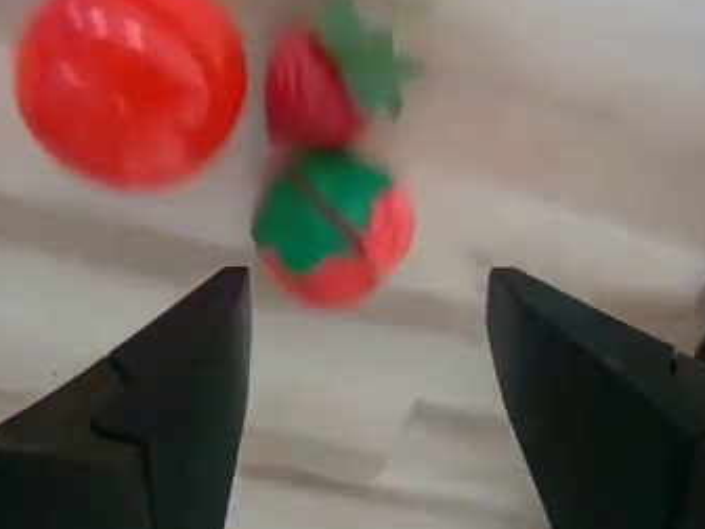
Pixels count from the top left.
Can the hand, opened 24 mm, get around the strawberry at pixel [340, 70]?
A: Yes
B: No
B: No
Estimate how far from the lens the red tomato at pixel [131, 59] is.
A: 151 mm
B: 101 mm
A: 151 mm
